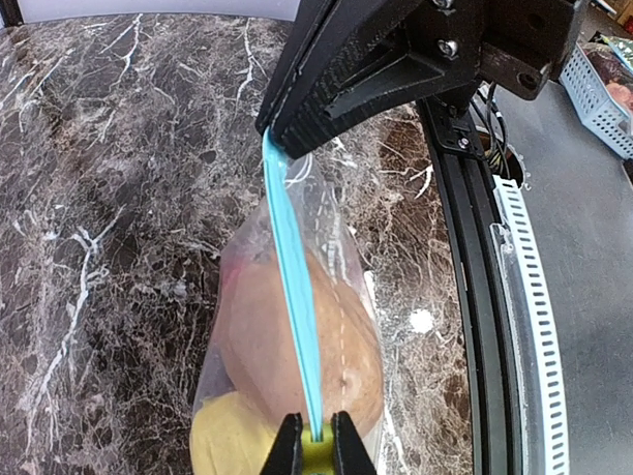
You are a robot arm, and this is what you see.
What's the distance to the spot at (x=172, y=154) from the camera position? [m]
0.319 m

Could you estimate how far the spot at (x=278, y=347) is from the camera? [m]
0.118 m

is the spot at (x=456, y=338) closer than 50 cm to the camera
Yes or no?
yes

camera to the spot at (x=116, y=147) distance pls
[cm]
31.0 cm

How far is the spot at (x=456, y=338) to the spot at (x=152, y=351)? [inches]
9.9 in

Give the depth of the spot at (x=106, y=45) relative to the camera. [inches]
15.0 in

